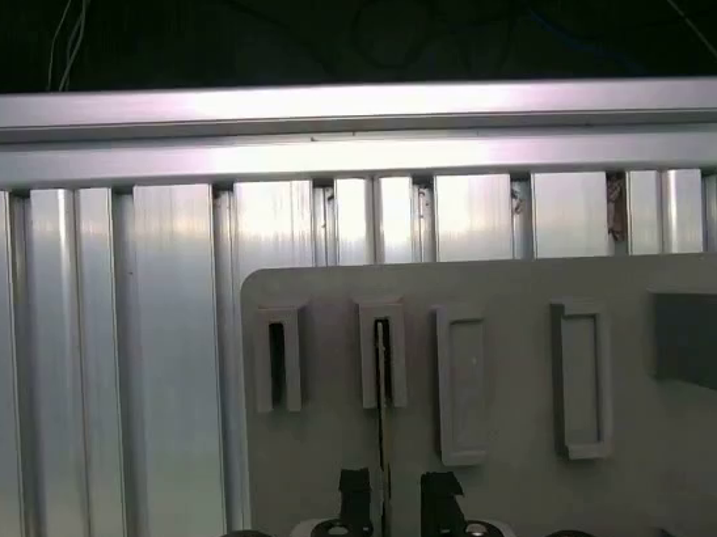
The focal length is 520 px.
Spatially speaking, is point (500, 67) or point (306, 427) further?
point (500, 67)

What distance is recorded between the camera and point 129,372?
20.6 cm

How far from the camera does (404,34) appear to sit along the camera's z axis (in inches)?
40.79

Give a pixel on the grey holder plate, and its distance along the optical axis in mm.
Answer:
[521,402], 200 mm

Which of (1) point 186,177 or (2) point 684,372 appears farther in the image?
(1) point 186,177

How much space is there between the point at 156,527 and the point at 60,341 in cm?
8.4

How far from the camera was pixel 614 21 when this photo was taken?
1.062 m

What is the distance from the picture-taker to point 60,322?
0.672ft

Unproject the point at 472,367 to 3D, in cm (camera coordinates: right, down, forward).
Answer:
(4.2, 3.7, 19.1)

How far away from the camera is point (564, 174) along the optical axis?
0.696 ft

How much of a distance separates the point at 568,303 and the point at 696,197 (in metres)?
0.077

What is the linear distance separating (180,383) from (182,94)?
4.51 inches

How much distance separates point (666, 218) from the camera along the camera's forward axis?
213mm

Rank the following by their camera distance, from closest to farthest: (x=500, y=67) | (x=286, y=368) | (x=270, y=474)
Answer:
1. (x=286, y=368)
2. (x=270, y=474)
3. (x=500, y=67)

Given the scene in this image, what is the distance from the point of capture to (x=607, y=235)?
21.1cm

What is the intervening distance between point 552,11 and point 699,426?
106.1 cm

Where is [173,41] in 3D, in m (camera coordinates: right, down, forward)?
(-0.359, -0.442, 1.023)

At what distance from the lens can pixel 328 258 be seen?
8.33 inches
